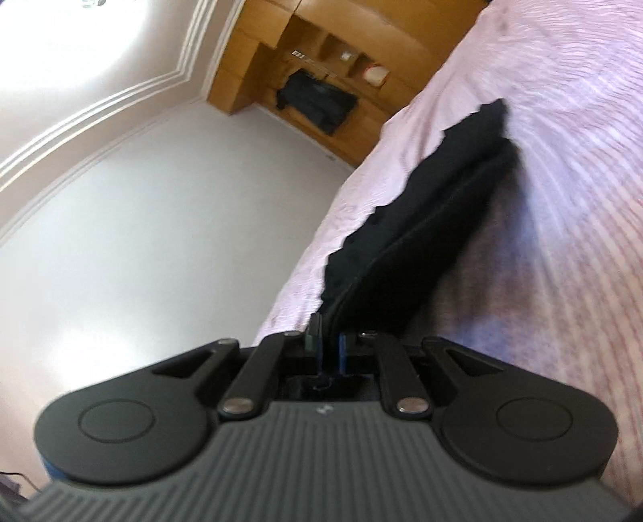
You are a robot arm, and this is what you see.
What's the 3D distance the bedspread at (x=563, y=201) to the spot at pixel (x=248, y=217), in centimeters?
275.3 centimeters
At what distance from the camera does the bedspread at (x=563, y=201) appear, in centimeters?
16.0 centimeters
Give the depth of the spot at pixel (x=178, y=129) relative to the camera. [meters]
2.878 meters
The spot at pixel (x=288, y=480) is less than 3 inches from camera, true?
Yes
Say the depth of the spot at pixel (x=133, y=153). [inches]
95.0 inches
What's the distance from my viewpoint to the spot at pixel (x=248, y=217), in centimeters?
274.4 centimeters
